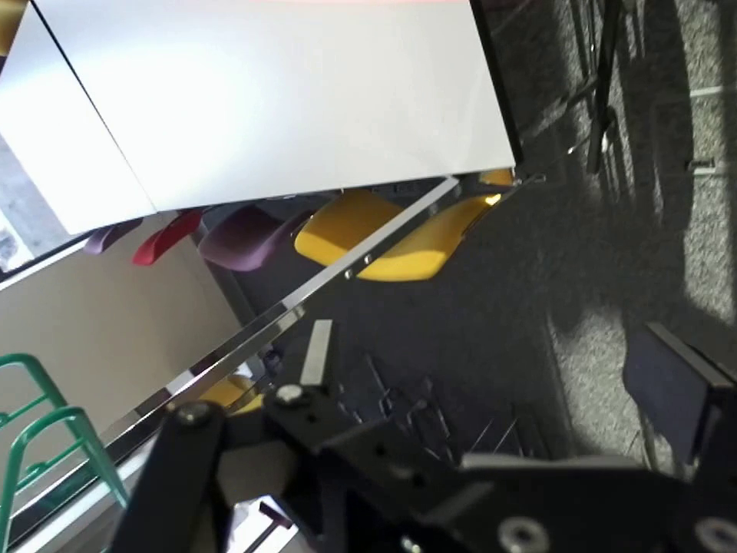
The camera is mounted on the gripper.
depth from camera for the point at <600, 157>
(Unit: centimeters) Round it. The camera is 132cm from the point at <600, 157>.
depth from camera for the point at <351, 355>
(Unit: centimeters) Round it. The camera is 311cm from the point at <351, 355>.
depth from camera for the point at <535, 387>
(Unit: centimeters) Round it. The camera is 216cm from the point at <535, 387>.
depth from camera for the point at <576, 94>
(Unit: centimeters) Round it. The camera is 116cm from the point at <576, 94>.
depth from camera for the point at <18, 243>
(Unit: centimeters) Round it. The camera is 338cm from the point at <18, 243>.
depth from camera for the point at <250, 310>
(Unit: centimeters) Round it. The camera is 388cm from the point at <250, 310>.
